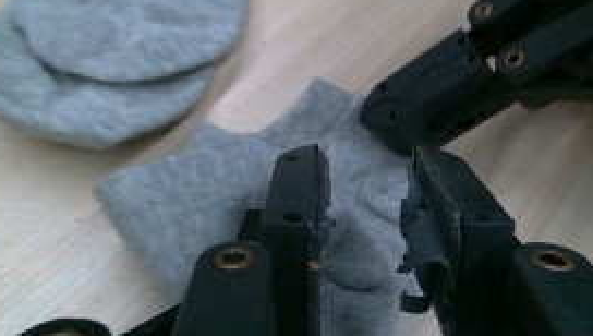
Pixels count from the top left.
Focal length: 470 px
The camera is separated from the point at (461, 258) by 7.3 cm.
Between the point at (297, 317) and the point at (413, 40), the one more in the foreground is the point at (297, 317).
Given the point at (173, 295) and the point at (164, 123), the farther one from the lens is the point at (164, 123).
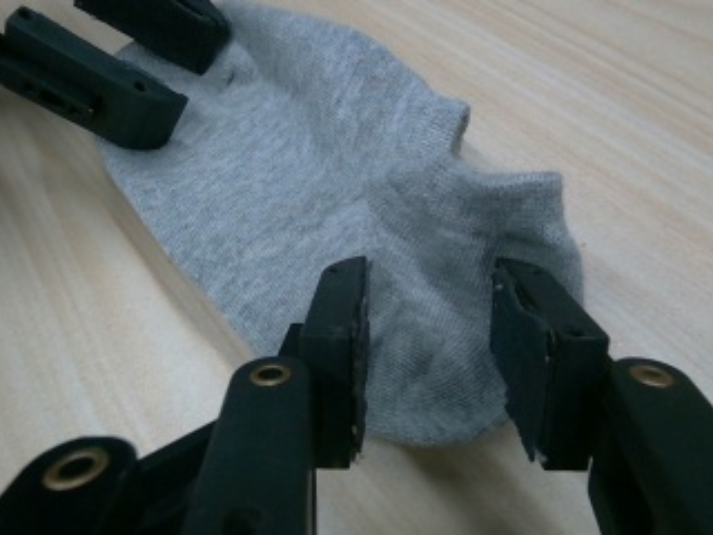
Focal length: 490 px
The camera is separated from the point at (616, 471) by 6.2 cm.
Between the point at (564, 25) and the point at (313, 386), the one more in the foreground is the point at (313, 386).
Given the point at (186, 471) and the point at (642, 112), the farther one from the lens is the point at (642, 112).
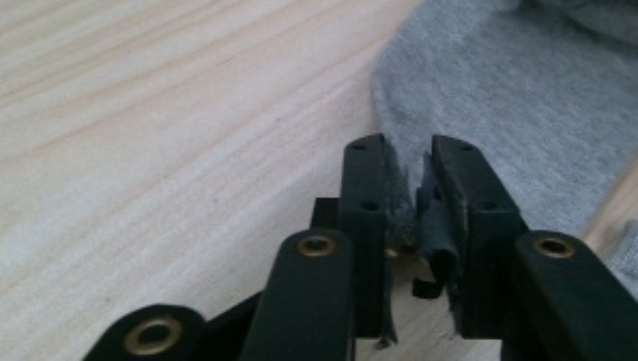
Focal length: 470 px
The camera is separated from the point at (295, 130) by 13.2 cm.
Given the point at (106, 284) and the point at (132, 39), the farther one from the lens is the point at (132, 39).
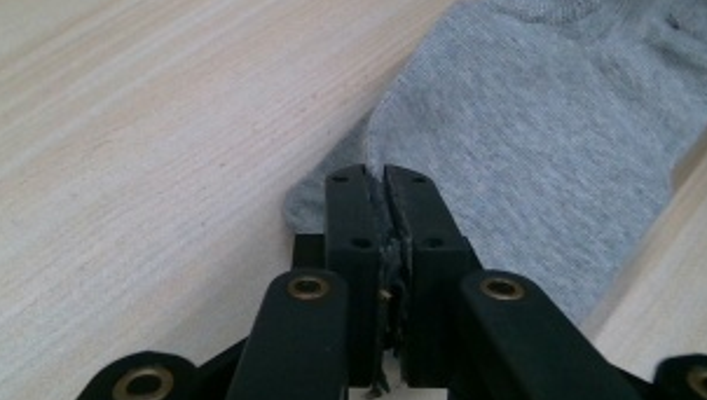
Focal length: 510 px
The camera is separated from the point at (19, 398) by 11.4 cm.
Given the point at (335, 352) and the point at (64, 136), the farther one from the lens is the point at (64, 136).
